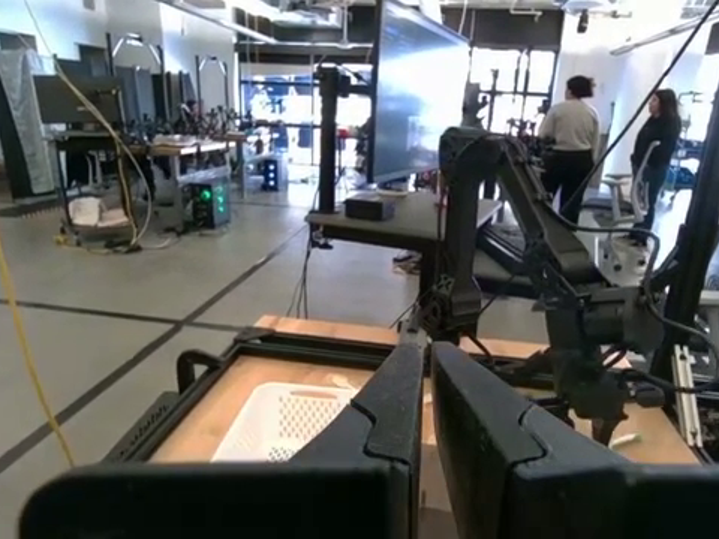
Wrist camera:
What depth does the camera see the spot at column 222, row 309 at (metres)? 3.083
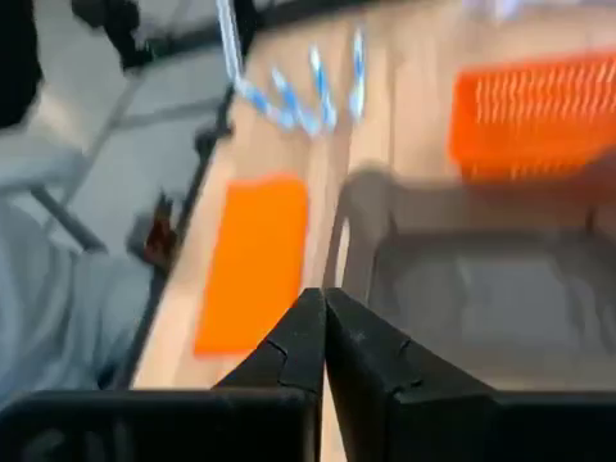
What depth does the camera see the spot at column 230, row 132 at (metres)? 0.541
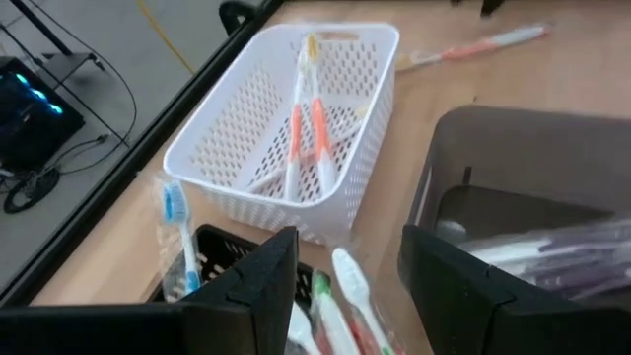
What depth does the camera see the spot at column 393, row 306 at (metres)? 0.227
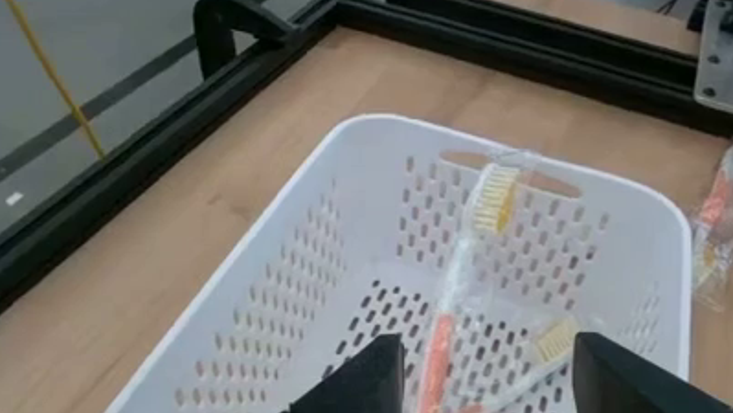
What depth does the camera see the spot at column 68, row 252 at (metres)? 0.311
